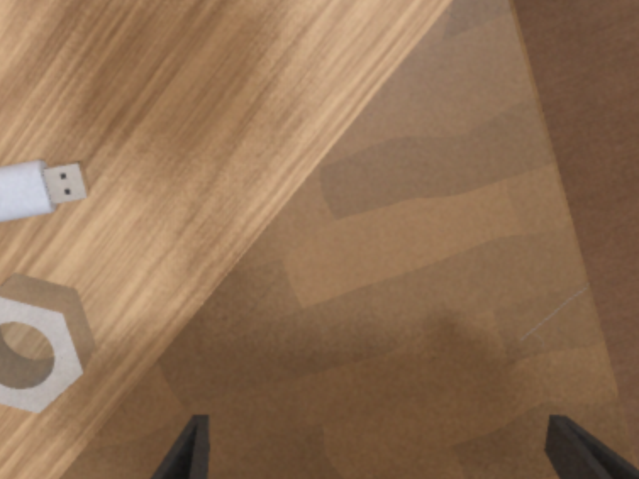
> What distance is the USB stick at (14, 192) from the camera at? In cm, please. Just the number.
22.0
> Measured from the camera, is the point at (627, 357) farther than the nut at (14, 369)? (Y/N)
Y
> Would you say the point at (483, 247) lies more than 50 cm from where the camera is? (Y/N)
N
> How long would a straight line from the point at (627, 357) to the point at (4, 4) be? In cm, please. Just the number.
130.3
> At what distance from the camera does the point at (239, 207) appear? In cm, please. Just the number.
23.9
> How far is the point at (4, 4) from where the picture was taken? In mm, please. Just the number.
210
